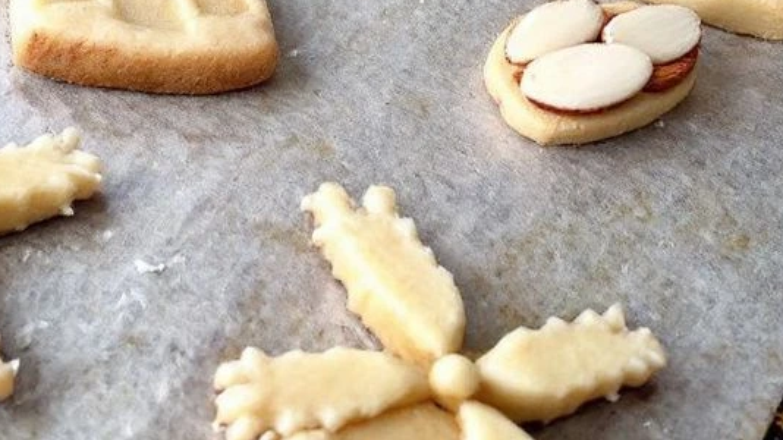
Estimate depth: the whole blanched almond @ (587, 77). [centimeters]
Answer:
37.8 centimeters
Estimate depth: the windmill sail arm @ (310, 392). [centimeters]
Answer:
33.5 centimeters
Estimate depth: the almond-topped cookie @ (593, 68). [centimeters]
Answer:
37.9 centimeters
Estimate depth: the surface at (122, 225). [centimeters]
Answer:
36.9 centimeters
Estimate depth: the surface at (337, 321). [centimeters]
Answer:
35.6 centimeters
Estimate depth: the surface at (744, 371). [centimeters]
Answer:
35.2 centimeters
